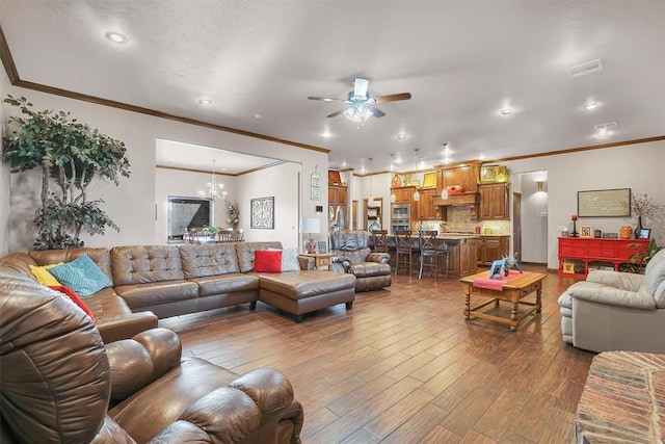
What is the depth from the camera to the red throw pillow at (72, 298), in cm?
208.6
